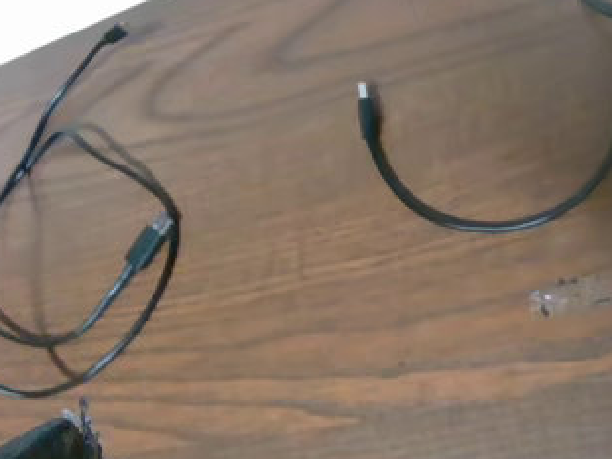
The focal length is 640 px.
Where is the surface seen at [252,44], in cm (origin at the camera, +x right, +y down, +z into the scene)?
(-3.5, -12.9, 45.9)

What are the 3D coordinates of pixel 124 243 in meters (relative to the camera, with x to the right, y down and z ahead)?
(-0.121, 0.010, 0.455)

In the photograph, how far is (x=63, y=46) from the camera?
22.44 inches

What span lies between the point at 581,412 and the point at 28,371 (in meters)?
0.362

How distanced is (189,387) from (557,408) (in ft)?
0.696

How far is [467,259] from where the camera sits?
12.81 inches

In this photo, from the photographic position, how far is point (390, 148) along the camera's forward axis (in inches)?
14.68

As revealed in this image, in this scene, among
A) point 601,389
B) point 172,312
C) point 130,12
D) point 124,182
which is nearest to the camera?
point 601,389

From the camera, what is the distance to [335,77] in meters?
0.412

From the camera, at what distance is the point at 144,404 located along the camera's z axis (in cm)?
39.8

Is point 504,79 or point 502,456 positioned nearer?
point 502,456

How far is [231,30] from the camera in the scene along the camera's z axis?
0.476 meters

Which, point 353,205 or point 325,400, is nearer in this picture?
point 325,400

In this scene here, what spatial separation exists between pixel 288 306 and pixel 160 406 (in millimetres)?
100

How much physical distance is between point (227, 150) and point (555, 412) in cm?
26.6

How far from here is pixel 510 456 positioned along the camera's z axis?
0.924ft

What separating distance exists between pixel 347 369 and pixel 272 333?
0.054m

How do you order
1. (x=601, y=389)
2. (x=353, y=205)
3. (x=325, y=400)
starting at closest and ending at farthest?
(x=601, y=389)
(x=325, y=400)
(x=353, y=205)

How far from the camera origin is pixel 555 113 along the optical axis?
32.8 centimetres

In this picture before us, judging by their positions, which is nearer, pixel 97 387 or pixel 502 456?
pixel 502 456

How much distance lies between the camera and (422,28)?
1.282 ft

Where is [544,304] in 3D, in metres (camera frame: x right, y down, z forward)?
(0.116, 0.036, 0.297)

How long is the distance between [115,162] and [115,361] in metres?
0.149
